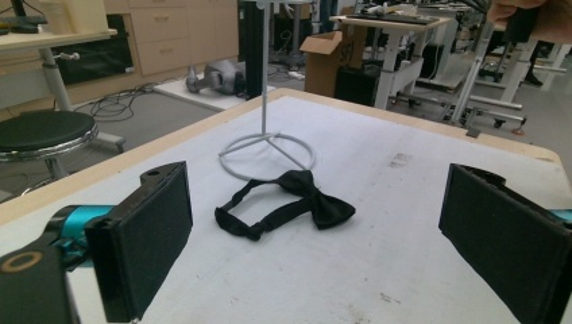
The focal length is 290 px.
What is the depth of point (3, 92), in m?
1.40
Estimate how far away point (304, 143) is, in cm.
45.8
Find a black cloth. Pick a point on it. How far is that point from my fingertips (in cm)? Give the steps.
Where the fingertips would meet: at (311, 181), depth ≈ 11.4 cm
Black cloth: at (331, 209), depth ≈ 31.4 cm
Ahead = object depth - fingertip depth = 31.4 - 11.4 = 20.0 cm
Right of the fingertips ≈ 3.9 cm
Down from the fingertips ≈ 4.4 cm
Distance = sqrt(ahead^2 + right^2 + down^2) = sqrt(20.0^2 + 3.9^2 + 4.4^2) = 20.8 cm
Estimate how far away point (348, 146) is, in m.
0.47
